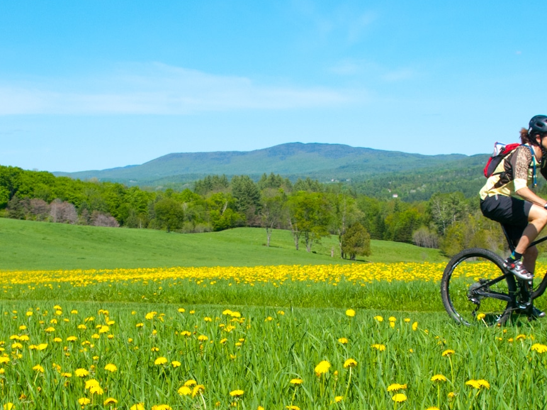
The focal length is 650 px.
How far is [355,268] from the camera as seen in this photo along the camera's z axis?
2143cm

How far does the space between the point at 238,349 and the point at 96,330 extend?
7.30 feet

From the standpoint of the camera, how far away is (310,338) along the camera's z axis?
16.4 feet

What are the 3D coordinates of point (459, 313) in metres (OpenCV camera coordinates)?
(2.79, 1.62, 9.51)

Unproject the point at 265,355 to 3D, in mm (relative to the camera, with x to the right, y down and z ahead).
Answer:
(-50, 1056, 4548)

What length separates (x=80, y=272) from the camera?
103 ft

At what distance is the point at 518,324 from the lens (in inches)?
242

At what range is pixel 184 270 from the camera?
2953 centimetres

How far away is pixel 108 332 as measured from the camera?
6117mm

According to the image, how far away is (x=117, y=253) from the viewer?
65.4 metres

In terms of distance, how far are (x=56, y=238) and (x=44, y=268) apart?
22380 mm

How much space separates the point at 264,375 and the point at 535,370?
1646 millimetres

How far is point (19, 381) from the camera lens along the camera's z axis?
421cm

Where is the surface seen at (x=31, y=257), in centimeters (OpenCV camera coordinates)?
(-2038, 444, 5606)

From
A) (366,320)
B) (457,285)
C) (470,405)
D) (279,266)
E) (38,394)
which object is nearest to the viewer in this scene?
(470,405)

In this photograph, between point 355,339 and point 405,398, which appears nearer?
point 405,398

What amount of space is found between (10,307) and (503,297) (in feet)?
24.7

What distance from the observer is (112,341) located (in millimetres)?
5638

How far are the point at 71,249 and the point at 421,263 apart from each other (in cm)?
4767

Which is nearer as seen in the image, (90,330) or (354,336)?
(354,336)

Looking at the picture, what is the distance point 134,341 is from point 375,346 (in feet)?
6.88

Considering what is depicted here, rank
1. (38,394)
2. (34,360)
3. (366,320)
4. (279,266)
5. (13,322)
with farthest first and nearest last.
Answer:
(279,266) → (13,322) → (366,320) → (34,360) → (38,394)

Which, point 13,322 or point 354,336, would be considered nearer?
point 354,336
